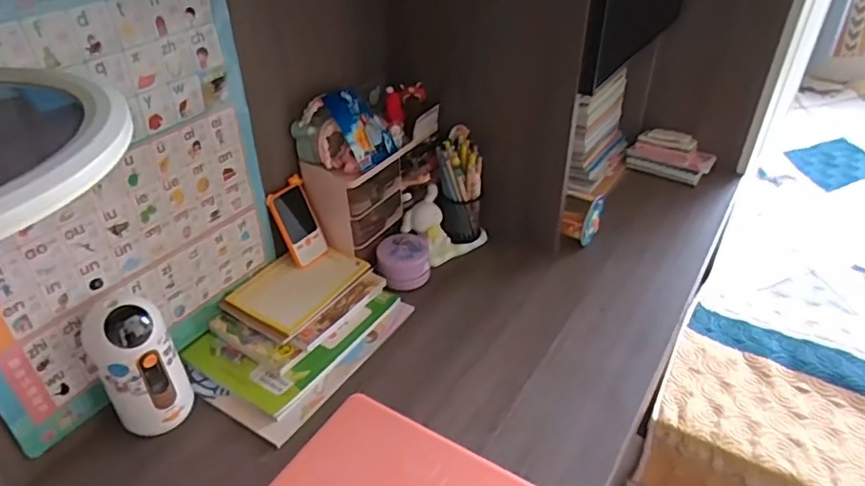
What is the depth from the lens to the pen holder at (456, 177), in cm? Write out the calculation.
Edges: (457, 124), (465, 243)
True size across the view ~ 19.8 cm
Apparent size = sqrt((465 - 457)**2 + (243 - 124)**2) = 119 px
Focal length ~ 580 px
Depth = focal length * true size / apparent size = 580 * 19.8 / 119 = 96.5 cm
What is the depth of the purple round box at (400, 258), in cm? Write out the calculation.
Edges: (403, 233), (403, 291)
True size across the view ~ 9.1 cm
Apparent size = 291 - 233 = 58 px
Depth = focal length * true size / apparent size = 580 * 9.1 / 58 = 91.0 cm
